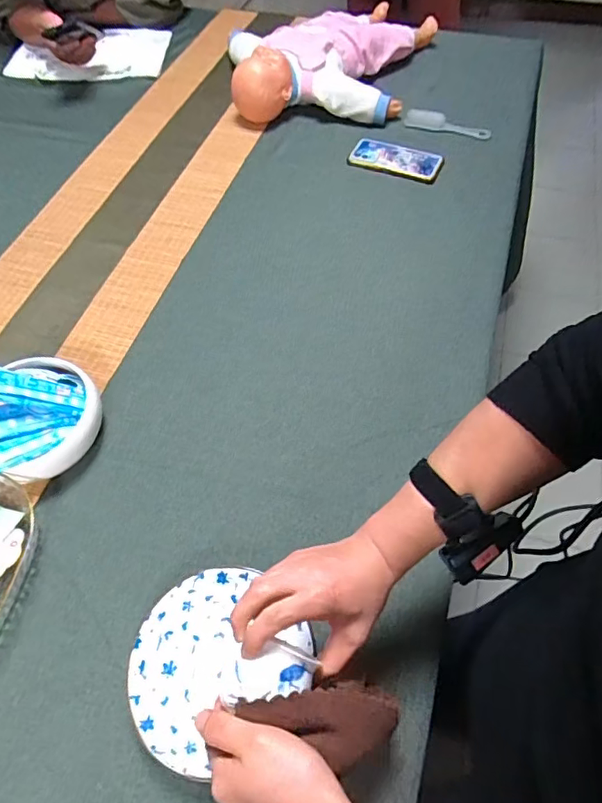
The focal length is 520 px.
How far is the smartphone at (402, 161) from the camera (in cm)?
95.3
